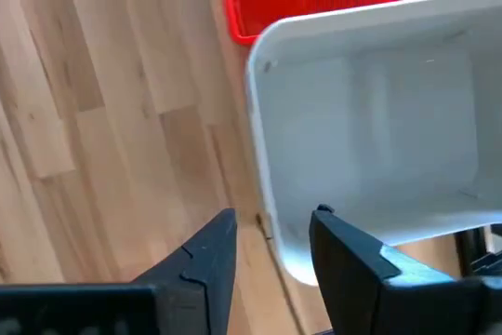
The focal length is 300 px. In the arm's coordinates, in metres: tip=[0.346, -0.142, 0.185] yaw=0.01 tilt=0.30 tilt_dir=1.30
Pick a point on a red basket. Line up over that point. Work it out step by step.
Red basket: pixel (252, 14)
Spot straight below the gripper: (239, 172)
Error right in the image: about 0.012 m
Error up in the image: about 0.152 m
Image right, in the arm's axes = (cos(yaw), sin(yaw)) = (cos(0.01), sin(0.01)) = (1.000, 0.010)
Image up, in the arm's axes = (-sin(yaw), cos(yaw)) = (-0.010, 1.000)
Move = error right * image right + error up * image up = 0.012 * (1.000, 0.010) + 0.152 * (-0.010, 1.000) = (0.010, 0.152) m
New position = tip + move = (0.346, -0.142) + (0.010, 0.152) = (0.356, 0.010) m
Length of the move = sqrt(0.010^2 + 0.152^2) = 0.152 m
Lined up before the move (within 0.02 m)? 0.152 >= 0.02, so no
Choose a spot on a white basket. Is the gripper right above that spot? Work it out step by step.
White basket: pixel (392, 89)
Spot straight below the gripper: (239, 172)
Error right in the image: about 0.134 m
Error up in the image: about 0.078 m
Image right, in the arm's axes = (cos(yaw), sin(yaw)) = (cos(0.01), sin(0.01)) = (1.000, 0.010)
Image up, in the arm's axes = (-sin(yaw), cos(yaw)) = (-0.010, 1.000)
Move = error right * image right + error up * image up = 0.134 * (1.000, 0.010) + 0.078 * (-0.010, 1.000) = (0.133, 0.079) m
New position = tip + move = (0.346, -0.142) + (0.133, 0.079) = (0.479, -0.063) m
Length of the move = sqrt(0.133^2 + 0.079^2) = 0.155 m
Lined up (within 0.02 m)? 0.155 >= 0.02, so no
